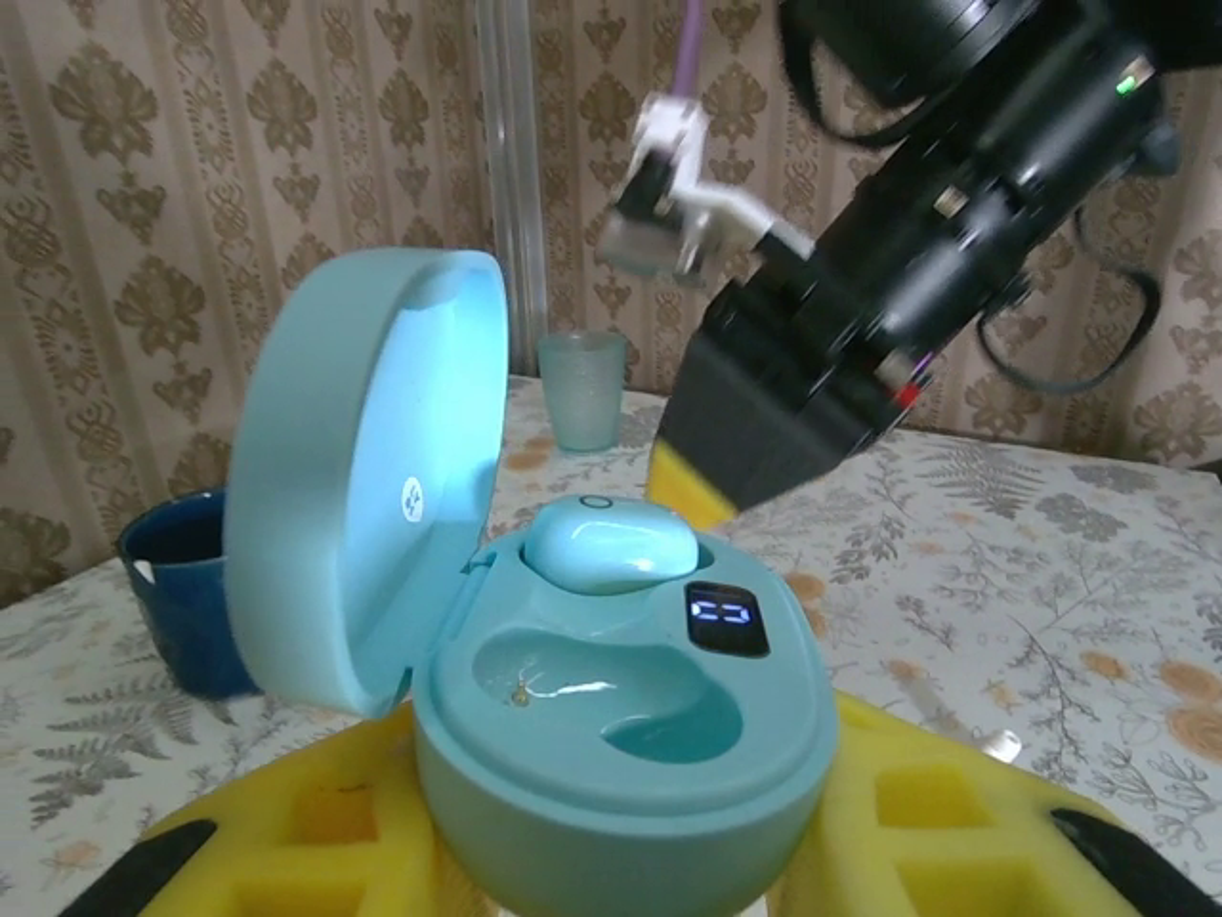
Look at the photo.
Query: Flicking between left and right images of a stereo camera here, which would appear to jump less: the earbud at (596, 545) or the lid?
Result: The earbud
Query: With one ping from a sonar on the camera, would it pick up the echo off the earbud at (596, 545) after the one off the lid?
Result: Yes
Query: If the photo were read like a map with north at the top, which of the lid or the earbud at (596, 545) would be further south?
Result: The earbud
Query: Should I advise someone starting from the lid to search to the left in the image for the earbud at (596, 545)?
Result: No
Query: Suppose someone exchanges the positions of the lid and the earbud at (596, 545); where would the earbud at (596, 545) sit relative to the lid in the photo, right or left?
Result: Left
